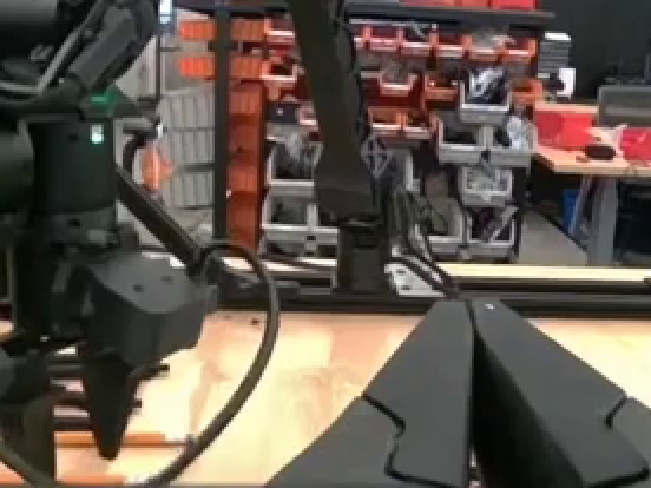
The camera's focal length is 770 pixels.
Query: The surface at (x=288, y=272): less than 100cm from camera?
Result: Yes
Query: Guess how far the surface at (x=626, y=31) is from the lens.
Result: Somewhere near 376cm.
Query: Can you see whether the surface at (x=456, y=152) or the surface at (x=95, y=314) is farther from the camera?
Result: That would be the surface at (x=456, y=152).
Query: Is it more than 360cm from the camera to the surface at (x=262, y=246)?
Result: No
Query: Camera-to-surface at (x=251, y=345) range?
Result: Close to 67cm.
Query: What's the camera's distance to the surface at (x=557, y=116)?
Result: The depth is 243cm.
